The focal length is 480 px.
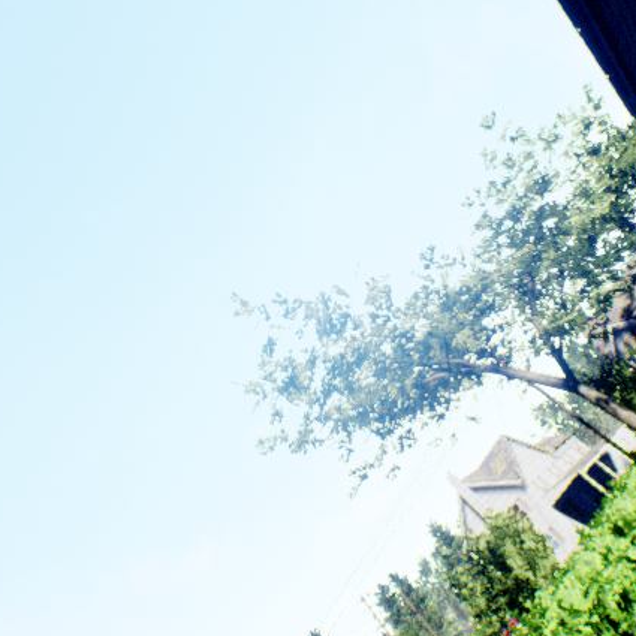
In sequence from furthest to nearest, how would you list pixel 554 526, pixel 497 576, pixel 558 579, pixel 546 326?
1. pixel 554 526
2. pixel 497 576
3. pixel 546 326
4. pixel 558 579

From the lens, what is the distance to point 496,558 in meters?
27.2

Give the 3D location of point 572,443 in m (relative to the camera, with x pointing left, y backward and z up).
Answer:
(-32.42, -63.51, -15.28)

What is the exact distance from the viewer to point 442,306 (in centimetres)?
1730

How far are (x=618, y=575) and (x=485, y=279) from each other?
40.9 feet

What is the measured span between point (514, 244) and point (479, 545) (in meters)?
17.8

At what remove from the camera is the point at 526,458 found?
5488 centimetres

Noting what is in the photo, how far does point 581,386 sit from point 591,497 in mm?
46168

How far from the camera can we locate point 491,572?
27064 mm

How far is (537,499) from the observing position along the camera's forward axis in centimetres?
4944

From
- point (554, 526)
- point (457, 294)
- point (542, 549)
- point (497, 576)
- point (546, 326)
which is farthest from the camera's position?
point (554, 526)

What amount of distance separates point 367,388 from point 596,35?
15031 millimetres

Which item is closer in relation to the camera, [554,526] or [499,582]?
[499,582]

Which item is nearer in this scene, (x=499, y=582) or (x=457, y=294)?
(x=457, y=294)

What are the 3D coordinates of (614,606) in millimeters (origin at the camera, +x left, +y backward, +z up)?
(-4597, -8073, -4363)

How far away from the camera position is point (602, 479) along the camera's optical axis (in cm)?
5490

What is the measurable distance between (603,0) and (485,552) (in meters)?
27.1

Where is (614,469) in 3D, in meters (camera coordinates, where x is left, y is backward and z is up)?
(-31.86, -54.00, -15.60)

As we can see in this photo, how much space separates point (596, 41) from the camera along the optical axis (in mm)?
8124

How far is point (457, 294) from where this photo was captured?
58.5ft

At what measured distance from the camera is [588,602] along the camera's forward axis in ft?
25.4

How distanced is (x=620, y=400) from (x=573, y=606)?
51.9 ft

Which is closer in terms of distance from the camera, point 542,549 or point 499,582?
point 499,582
